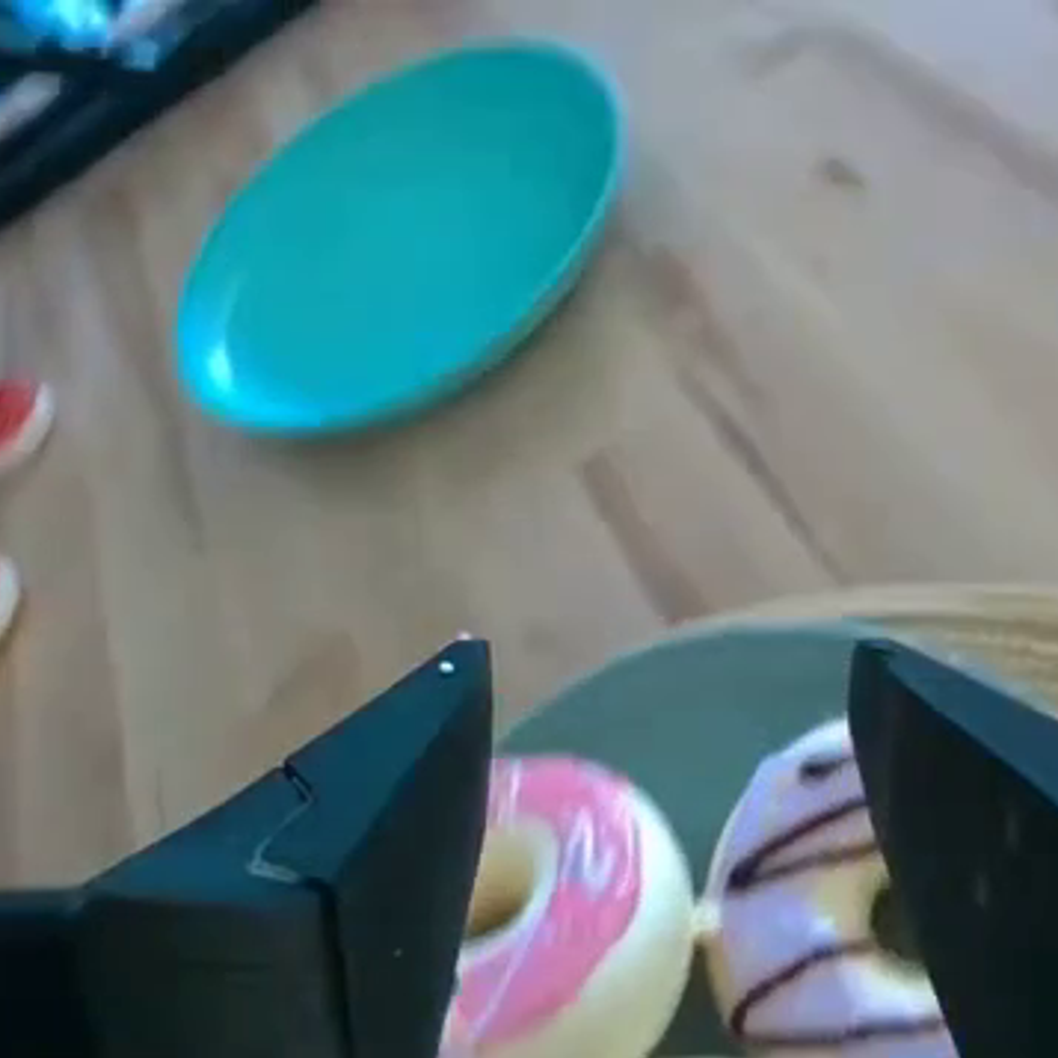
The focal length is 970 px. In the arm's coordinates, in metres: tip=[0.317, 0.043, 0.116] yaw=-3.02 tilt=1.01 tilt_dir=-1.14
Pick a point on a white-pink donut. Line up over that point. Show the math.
White-pink donut: pixel (825, 1003)
Spot straight below the gripper: (882, 881)
Offset right in the image ~ -0.012 m
Offset up in the image ~ -0.021 m
Image right, in the arm's axes = (cos(yaw), sin(yaw)) = (cos(-3.02), sin(-3.02)) = (-0.993, -0.121)
Image up, in the arm's axes = (-sin(yaw), cos(yaw)) = (0.121, -0.993)
Move = offset right * image right + offset up * image up = -0.012 * (-0.993, -0.121) + (-0.021) * (0.121, -0.993) = (0.009, 0.022) m
New position = tip + move = (0.317, 0.043) + (0.009, 0.022) = (0.326, 0.065) m
Distance to move = sqrt(0.009**2 + 0.022**2) = 0.024 m
Lined up to begin with (within 0.02 m)? 0.024 >= 0.02, so no
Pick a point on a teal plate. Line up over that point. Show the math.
Teal plate: pixel (398, 247)
Spot straight below the gripper: (882, 881)
Offset right in the image ~ -0.157 m
Offset up in the image ~ 0.269 m
Image right, in the arm's axes = (cos(yaw), sin(yaw)) = (cos(-3.02), sin(-3.02)) = (-0.993, -0.121)
Image up, in the arm's axes = (-sin(yaw), cos(yaw)) = (0.121, -0.993)
Move = offset right * image right + offset up * image up = -0.157 * (-0.993, -0.121) + 0.269 * (0.121, -0.993) = (0.188, -0.248) m
New position = tip + move = (0.317, 0.043) + (0.188, -0.248) = (0.505, -0.205) m
Distance to move = sqrt(0.188**2 + (-0.248)**2) = 0.311 m
Lined up to begin with (within 0.02 m)? 0.311 >= 0.02, so no
